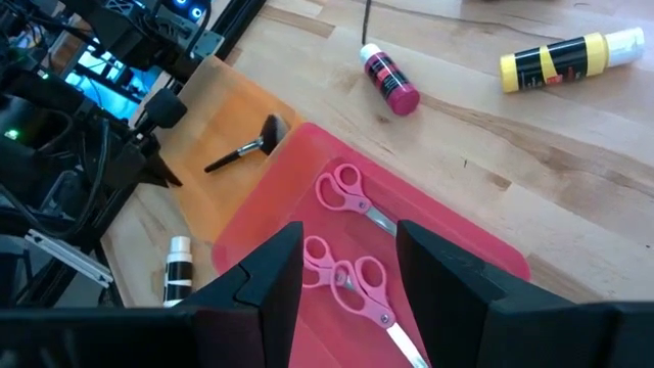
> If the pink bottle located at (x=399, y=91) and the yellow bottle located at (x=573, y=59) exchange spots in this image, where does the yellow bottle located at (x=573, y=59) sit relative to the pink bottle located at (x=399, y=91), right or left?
left
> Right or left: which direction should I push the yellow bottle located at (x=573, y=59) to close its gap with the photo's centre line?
left
